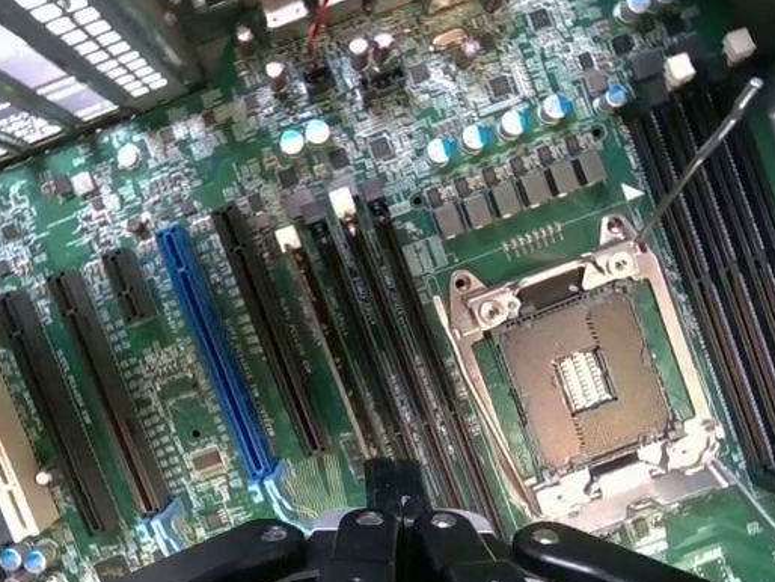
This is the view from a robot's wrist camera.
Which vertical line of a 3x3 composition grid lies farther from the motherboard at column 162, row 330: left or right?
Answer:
right
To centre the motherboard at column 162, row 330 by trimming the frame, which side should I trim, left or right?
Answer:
right
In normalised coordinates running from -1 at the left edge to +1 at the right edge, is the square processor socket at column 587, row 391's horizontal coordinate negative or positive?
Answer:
positive
